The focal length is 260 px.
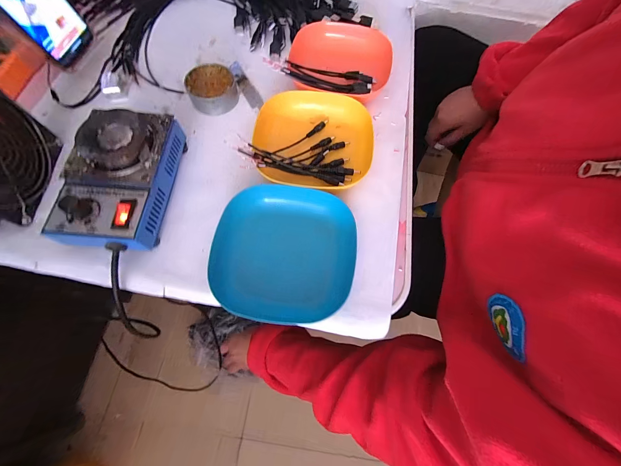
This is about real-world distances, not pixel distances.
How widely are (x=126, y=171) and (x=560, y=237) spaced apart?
1.226 feet

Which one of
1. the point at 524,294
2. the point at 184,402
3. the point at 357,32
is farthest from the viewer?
the point at 184,402

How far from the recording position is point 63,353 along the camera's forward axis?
0.667 metres

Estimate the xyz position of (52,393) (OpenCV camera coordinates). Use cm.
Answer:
(-59.5, 36.9, 60.4)

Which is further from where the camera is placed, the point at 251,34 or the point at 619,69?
the point at 251,34

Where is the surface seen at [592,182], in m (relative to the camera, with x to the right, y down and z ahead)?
(0.182, -0.032, 0.169)

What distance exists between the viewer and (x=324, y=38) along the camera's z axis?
0.385m

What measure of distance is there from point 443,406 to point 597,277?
0.468 ft

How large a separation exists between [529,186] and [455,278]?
0.109 meters

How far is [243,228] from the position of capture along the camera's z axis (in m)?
0.273

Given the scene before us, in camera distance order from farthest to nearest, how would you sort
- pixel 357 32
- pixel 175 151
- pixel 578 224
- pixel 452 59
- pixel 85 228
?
pixel 452 59 > pixel 357 32 > pixel 175 151 > pixel 85 228 > pixel 578 224

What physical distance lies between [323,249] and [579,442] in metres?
0.210

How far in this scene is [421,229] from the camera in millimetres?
416

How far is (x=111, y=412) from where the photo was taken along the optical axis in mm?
650

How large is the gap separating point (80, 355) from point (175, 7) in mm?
836

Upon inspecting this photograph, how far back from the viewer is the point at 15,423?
1.711 ft

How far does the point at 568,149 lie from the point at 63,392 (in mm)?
986

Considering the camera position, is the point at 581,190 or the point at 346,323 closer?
the point at 581,190

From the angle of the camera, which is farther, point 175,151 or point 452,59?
point 452,59

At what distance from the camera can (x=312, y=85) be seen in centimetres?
34.6

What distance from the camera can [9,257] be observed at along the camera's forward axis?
275 millimetres

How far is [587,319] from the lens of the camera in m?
0.153

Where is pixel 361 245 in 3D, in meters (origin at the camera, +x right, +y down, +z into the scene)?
(0.057, 0.013, 0.294)
